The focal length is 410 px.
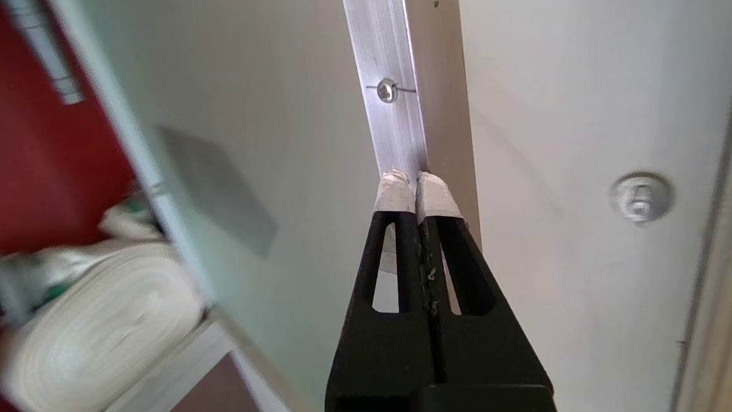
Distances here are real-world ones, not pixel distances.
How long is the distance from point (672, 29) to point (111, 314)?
0.748 metres

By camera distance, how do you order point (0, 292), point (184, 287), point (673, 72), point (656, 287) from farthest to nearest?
point (184, 287) > point (0, 292) > point (656, 287) > point (673, 72)

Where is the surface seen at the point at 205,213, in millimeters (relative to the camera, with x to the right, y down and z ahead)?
(-229, 10, 598)

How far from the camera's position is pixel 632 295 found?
16.09 inches

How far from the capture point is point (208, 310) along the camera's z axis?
753mm

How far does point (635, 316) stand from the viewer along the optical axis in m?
0.419

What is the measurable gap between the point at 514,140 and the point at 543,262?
0.462ft

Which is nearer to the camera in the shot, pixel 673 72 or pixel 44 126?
pixel 673 72

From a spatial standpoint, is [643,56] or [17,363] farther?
[17,363]

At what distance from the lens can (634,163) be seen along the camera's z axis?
34.6 centimetres

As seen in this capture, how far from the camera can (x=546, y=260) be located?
17.10 inches

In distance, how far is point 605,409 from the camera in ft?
1.637

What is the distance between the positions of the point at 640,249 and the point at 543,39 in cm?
21.4

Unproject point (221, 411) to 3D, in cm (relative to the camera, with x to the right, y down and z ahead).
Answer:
(-26.7, 37.7, 77.4)

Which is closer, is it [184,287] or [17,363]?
[17,363]

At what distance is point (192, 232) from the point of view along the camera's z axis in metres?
0.645

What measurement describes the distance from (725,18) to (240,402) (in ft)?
2.876

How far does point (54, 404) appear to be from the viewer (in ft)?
1.889

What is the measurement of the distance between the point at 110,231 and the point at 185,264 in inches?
5.06

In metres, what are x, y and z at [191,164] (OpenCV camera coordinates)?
(-0.233, -0.056, 0.558)

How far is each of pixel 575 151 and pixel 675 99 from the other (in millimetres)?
82

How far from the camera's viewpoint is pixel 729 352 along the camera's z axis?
1.226 ft

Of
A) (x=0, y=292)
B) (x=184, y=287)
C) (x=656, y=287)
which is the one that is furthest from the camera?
(x=184, y=287)
